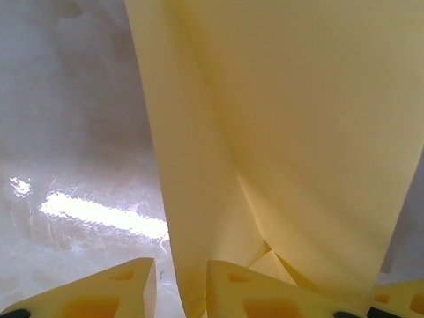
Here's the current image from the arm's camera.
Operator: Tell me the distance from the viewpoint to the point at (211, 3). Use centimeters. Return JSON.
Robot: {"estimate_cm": 10.1}
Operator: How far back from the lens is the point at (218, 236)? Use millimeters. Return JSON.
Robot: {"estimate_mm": 134}
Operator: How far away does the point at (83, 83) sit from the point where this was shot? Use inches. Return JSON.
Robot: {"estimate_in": 4.2}
